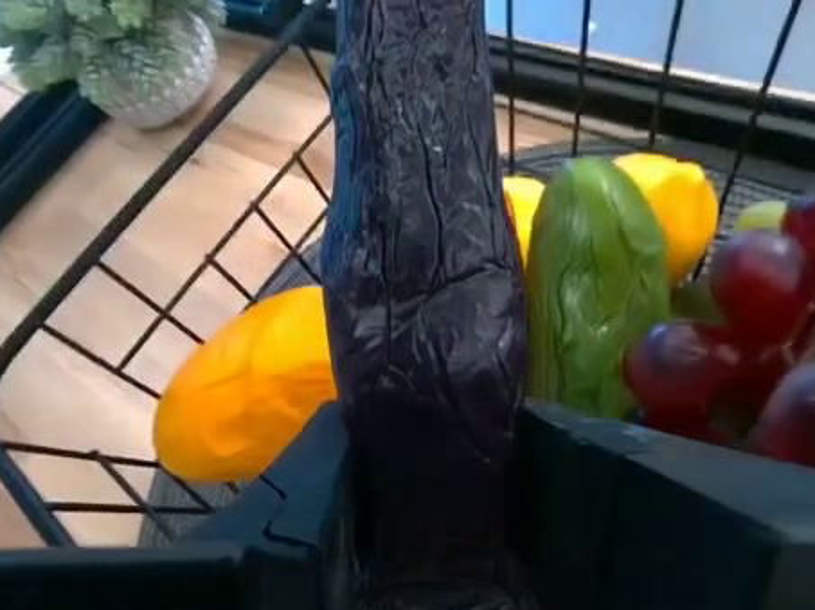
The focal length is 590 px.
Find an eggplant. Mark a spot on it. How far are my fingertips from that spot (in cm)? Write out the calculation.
Where the fingertips would meet: pixel (428, 425), depth ~ 10.9 cm
Eggplant: pixel (421, 272), depth ~ 8.4 cm
Forward = object depth - fingertip depth = 8.4 - 10.9 = -2.5 cm
Right of the fingertips ~ -0.3 cm
Down from the fingertips ~ -2.6 cm
Total distance = sqrt(forward**2 + right**2 + down**2) = sqrt((-2.5)**2 + (-0.3)**2 + (-2.6)**2) = 3.6 cm
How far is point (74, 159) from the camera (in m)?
0.431
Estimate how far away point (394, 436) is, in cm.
8.4
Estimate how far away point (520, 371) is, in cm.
8.6
